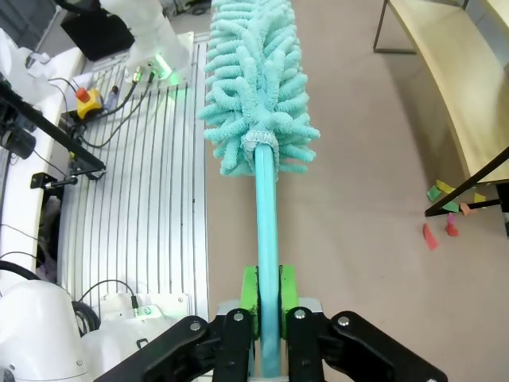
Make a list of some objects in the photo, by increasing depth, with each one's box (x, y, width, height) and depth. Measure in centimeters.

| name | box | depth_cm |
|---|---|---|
| wooden shelf | [390, 0, 119, 181] | 34.4 |
| red paper scrap | [446, 223, 13, 13] | 43.3 |
| red paper scrap | [423, 224, 15, 27] | 43.8 |
| green paper scrap | [442, 201, 18, 11] | 44.5 |
| green paper scrap | [426, 185, 15, 16] | 46.1 |
| yellow paper scrap | [436, 180, 20, 14] | 46.3 |
| black box | [61, 9, 73, 52] | 172.6 |

